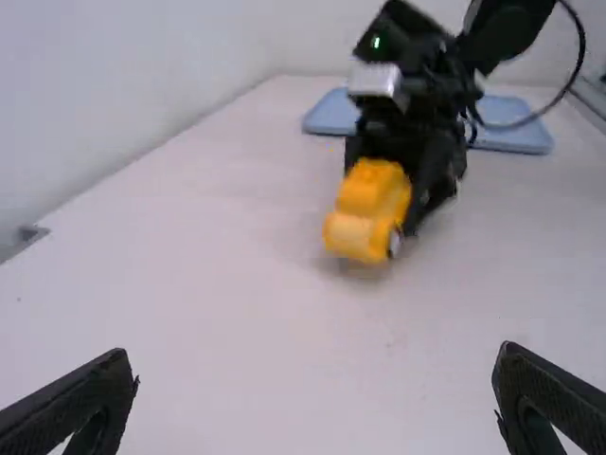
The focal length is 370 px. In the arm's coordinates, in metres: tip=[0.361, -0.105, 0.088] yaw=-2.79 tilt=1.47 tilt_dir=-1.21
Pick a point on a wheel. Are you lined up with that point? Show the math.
Wheel: pixel (395, 244)
Going straight down, the gripper lands: below the picture
Error right in the picture ≈ 0.059 m
Error up in the picture ≈ 0.176 m
Picture right, in the arm's axes = (cos(yaw), sin(yaw)) = (cos(-2.79), sin(-2.79)) = (-0.939, -0.344)
Picture up, in the arm's axes = (-sin(yaw), cos(yaw)) = (0.344, -0.939)
Move = error right · picture right + error up · picture up = 0.059 · (-0.939, -0.344) + 0.176 · (0.344, -0.939) = (0.005, -0.186) m
Target = tip + move = (0.361, -0.105) + (0.005, -0.186) = (0.366, -0.291) m
Length of the move = √(0.005² + (-0.186)²) = 0.186 m
Lined up (within 0.02 m)? 0.186 ≥ 0.02, so no
